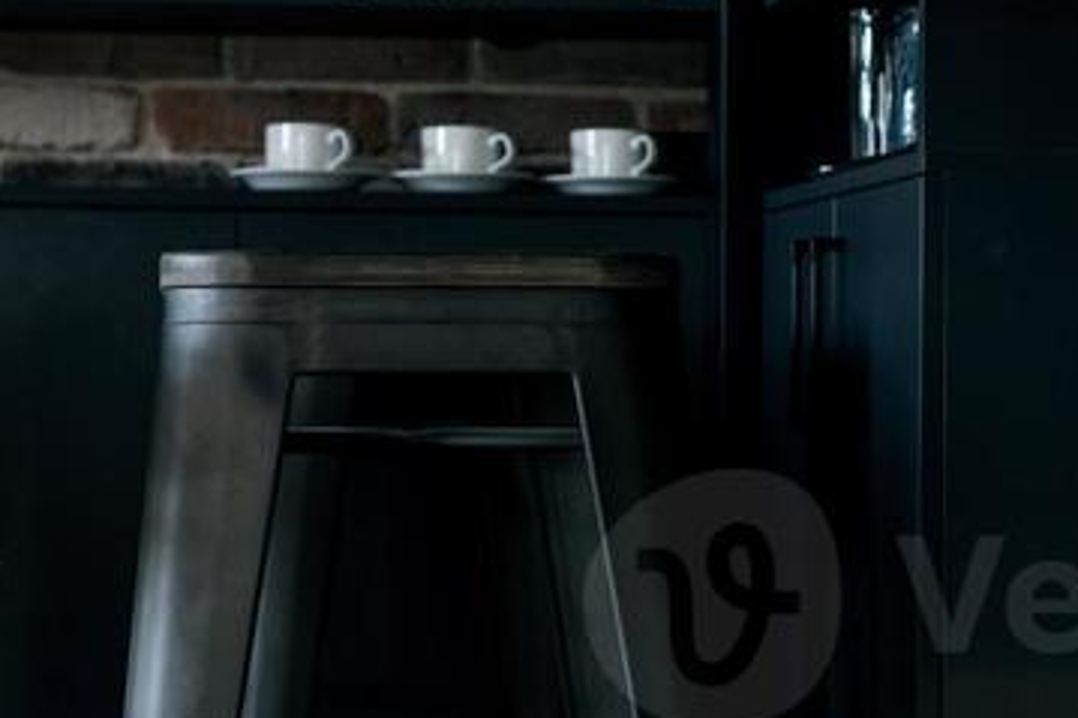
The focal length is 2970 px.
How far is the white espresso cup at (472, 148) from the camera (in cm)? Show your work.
Endpoints: (417, 151), (516, 151)
Physical size ~ 9.4 cm
Size in the image = 516 - 417 = 99 px
Depth = focal length * physical size / size in the image = 2970 * 9.4 / 99 = 282.0 cm
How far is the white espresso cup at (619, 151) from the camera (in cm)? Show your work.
Endpoints: (568, 155), (658, 155)
Physical size ~ 8.8 cm
Size in the image = 658 - 568 = 90 px
Depth = focal length * physical size / size in the image = 2970 * 8.8 / 90 = 290.4 cm
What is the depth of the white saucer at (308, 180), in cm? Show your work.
Endpoints: (232, 177), (360, 184)
Physical size ~ 12.4 cm
Size in the image = sqrt((360 - 232)**2 + (184 - 177)**2) = 128 px
Depth = focal length * physical size / size in the image = 2970 * 12.4 / 128 = 287.7 cm
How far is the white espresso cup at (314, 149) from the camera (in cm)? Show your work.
Endpoints: (262, 148), (354, 149)
Physical size ~ 8.9 cm
Size in the image = sqrt((354 - 262)**2 + (149 - 148)**2) = 92 px
Depth = focal length * physical size / size in the image = 2970 * 8.9 / 92 = 287.3 cm
